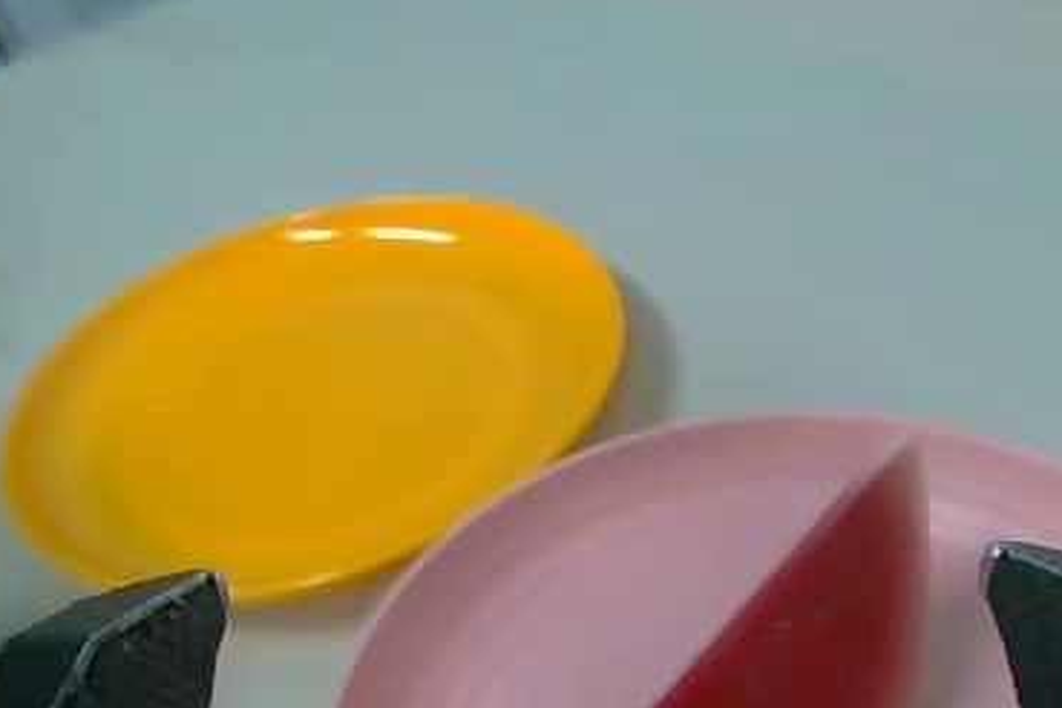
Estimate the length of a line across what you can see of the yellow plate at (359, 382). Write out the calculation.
True size ≈ 19.3 cm
Edge pixels: (6, 500), (618, 297)
Apparent size = sqrt((618 - 6)^2 + (500 - 297)^2) = 645 px
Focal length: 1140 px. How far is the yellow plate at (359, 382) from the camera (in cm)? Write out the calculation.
Depth = focal length * true size / apparent size = 1140 * 19.3 / 645 = 34.1 cm
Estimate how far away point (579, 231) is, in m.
0.411
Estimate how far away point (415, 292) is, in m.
0.396
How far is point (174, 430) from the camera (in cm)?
36.6
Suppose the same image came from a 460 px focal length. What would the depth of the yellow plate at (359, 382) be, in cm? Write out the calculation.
Depth = focal length * true size / apparent size = 460 * 19.3 / 645 = 13.8 cm
